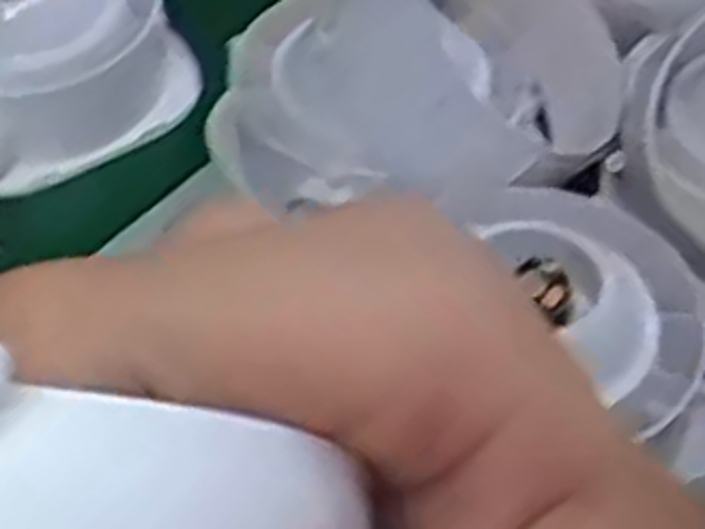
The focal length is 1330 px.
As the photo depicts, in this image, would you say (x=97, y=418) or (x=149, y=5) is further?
(x=149, y=5)

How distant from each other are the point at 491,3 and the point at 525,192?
11.1 centimetres

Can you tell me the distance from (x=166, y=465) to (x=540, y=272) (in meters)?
0.39

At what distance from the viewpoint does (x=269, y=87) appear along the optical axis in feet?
1.86

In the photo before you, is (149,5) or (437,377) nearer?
(437,377)

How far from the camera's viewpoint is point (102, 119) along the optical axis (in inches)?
23.52

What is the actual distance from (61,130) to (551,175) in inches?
8.57

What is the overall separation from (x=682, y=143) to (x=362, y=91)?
134mm

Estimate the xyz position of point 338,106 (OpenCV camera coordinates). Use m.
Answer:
(-0.006, -0.065, 0.551)

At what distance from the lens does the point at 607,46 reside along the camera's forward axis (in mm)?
592

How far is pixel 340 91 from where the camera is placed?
54.9 cm

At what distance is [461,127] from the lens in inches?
20.81

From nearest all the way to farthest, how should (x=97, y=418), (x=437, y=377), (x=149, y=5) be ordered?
(x=97, y=418)
(x=437, y=377)
(x=149, y=5)

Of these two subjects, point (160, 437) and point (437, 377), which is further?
point (437, 377)

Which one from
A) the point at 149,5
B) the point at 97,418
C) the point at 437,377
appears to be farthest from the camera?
the point at 149,5

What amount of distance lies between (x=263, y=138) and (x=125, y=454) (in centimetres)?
47.2

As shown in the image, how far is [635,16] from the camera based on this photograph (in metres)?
0.62

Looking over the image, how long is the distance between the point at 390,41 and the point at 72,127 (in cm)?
15.5

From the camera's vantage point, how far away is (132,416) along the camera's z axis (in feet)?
0.33

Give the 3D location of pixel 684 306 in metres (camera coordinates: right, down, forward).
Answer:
(0.122, 0.016, 0.498)

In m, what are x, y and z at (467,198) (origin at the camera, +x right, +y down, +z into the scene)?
(0.046, -0.027, 0.543)

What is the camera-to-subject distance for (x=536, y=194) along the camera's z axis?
53.2 centimetres

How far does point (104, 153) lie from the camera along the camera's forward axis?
0.61m
